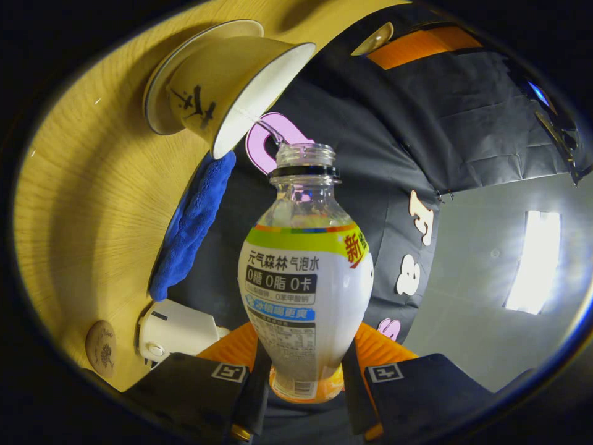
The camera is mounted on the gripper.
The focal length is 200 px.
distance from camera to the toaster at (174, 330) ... 268 millimetres.
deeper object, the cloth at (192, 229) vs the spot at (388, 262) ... The spot at (388, 262).
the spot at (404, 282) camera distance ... 1014 millimetres.
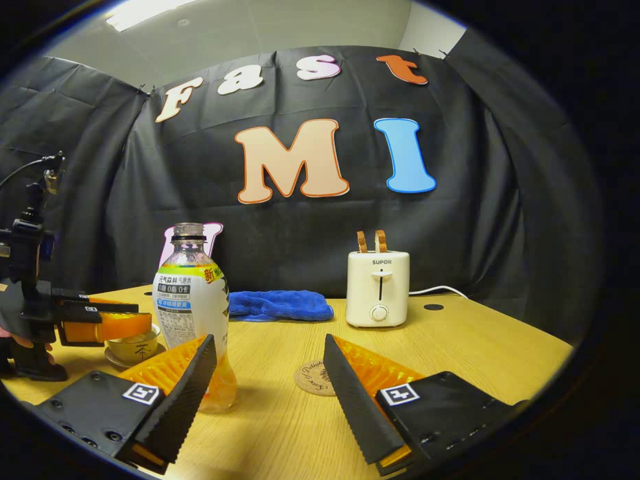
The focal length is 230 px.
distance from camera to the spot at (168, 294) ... 128 millimetres.
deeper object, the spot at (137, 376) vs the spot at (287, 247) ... The spot at (287, 247).
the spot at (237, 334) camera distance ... 368 millimetres.
